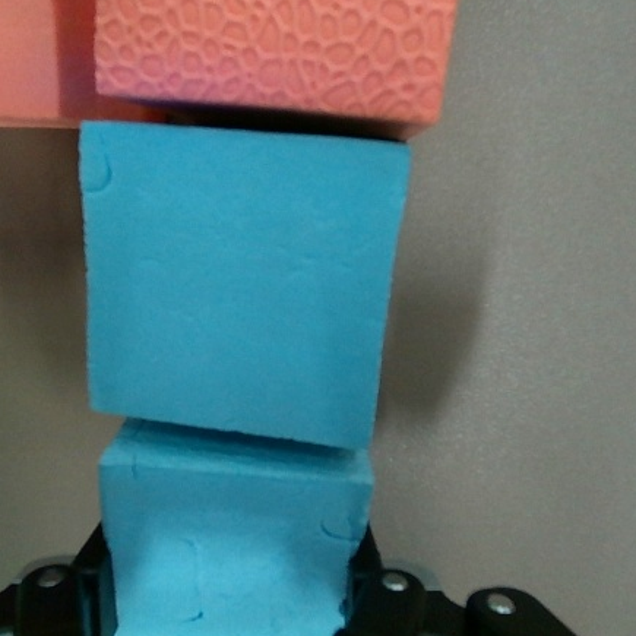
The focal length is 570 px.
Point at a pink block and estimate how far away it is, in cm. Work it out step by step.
Pixel: (354, 48)
Endpoints: (97, 57), (448, 57)
Span in pixels = 448 - 97 = 351 px
True span ~ 5.9 cm
Depth = focal length * true span / span in pixels = 570 * 5.9 / 351 = 9.6 cm
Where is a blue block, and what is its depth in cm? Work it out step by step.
Pixel: (241, 247)
Endpoints: (88, 264), (387, 297)
Span in pixels = sqrt((387 - 88)**2 + (297 - 264)**2) = 301 px
True span ~ 5.7 cm
Depth = focal length * true span / span in pixels = 570 * 5.7 / 301 = 10.8 cm
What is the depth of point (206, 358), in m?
0.112
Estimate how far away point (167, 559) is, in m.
0.125
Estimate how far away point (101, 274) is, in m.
0.110
